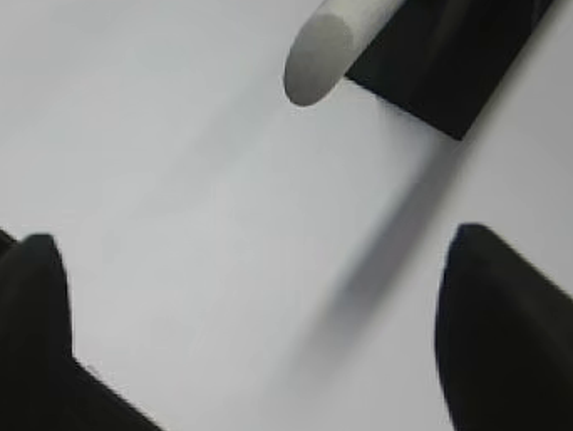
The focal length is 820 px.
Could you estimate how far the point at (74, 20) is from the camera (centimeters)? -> 41.4 centimeters
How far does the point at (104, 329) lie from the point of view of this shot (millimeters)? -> 349 millimeters
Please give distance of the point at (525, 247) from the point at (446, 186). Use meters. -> 0.043 meters
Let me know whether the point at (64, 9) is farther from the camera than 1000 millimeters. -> no
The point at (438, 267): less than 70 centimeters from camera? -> yes
